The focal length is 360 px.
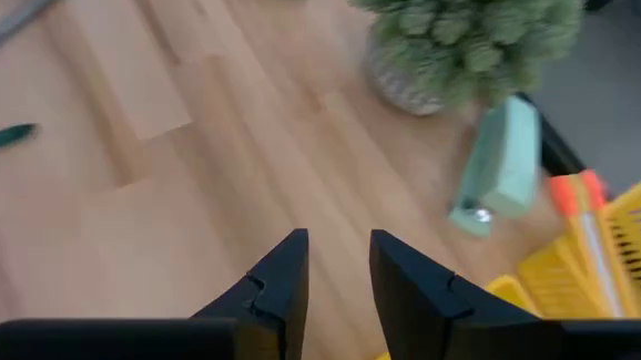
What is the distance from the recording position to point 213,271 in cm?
22.5

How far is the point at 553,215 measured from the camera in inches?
12.10

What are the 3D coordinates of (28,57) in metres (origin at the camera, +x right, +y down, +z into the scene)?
(-0.209, -0.088, 0.248)

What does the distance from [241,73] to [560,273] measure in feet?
0.876

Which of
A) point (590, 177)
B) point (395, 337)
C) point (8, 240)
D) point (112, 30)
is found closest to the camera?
point (395, 337)

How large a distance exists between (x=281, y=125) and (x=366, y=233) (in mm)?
103

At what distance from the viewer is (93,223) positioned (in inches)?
8.60

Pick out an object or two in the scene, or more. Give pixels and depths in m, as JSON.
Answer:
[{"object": "orange pencil", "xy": [578, 202], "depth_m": 0.221}, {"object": "grey pen", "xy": [18, 20], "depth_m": 0.255}]

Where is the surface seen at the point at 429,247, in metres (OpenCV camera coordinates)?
(0.080, 0.050, 0.268)

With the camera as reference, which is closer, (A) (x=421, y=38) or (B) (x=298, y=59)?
(A) (x=421, y=38)

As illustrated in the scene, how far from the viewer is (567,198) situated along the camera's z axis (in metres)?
0.219

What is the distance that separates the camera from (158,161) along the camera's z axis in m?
0.243

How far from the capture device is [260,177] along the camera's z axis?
25.7 cm

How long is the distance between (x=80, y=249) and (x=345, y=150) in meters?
0.191

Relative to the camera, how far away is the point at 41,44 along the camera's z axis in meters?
0.255

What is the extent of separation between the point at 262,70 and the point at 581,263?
0.262 meters

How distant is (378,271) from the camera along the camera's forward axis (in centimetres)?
9.7

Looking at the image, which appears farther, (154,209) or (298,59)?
(298,59)
